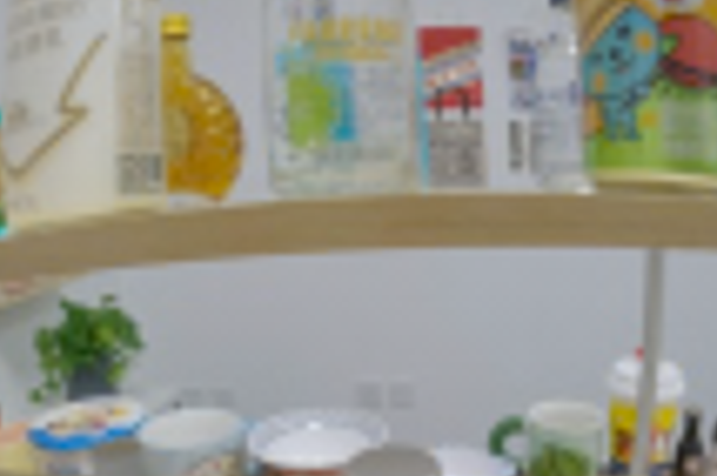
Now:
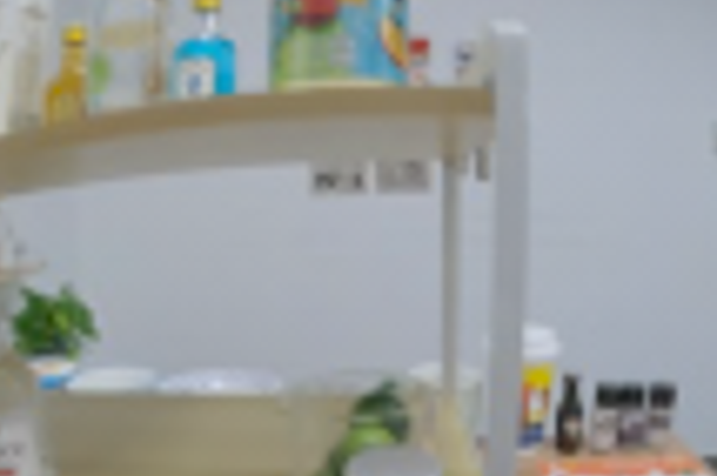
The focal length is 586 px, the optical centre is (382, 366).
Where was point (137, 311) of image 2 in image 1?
[180, 317]
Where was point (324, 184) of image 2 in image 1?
hidden
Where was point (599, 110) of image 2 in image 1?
hidden
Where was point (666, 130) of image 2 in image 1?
out of view
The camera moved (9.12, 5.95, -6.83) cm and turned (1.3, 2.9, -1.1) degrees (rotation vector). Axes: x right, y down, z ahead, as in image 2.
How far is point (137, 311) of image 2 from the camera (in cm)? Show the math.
In image 1: (180, 317)
Lens distortion: too large to triangulate
Depth ≈ 208.8 cm
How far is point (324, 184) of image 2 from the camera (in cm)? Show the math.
In image 1: hidden, so can't triangulate
Depth ≈ 196.1 cm
